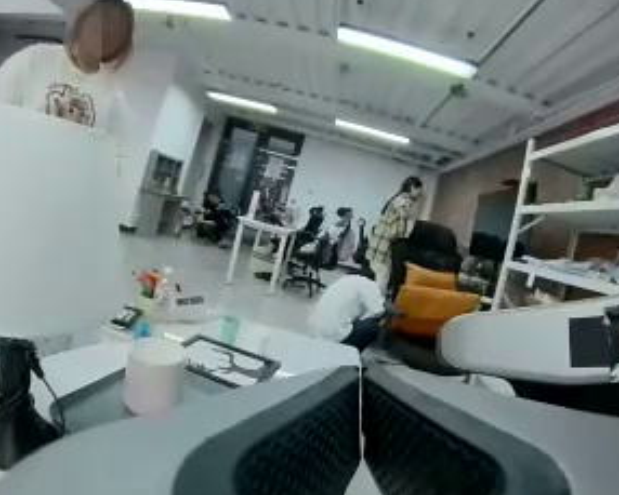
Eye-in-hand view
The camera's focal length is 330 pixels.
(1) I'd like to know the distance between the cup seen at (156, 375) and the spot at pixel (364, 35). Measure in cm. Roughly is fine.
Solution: 271 cm
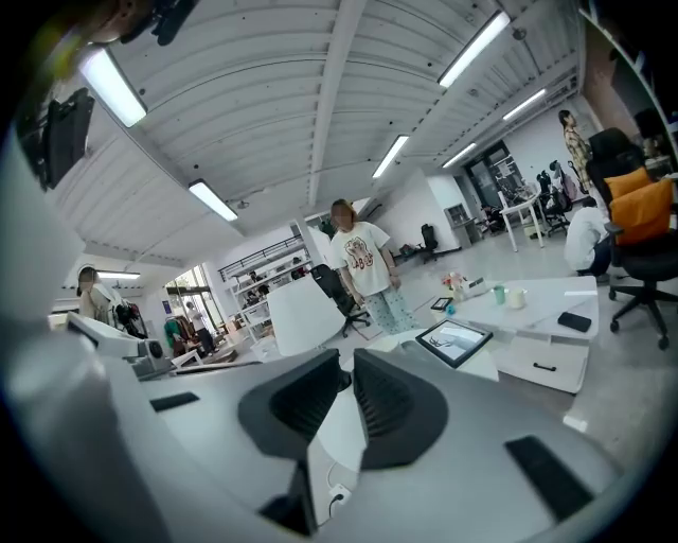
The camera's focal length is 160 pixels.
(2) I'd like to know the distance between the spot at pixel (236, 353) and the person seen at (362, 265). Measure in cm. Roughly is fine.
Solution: 423 cm
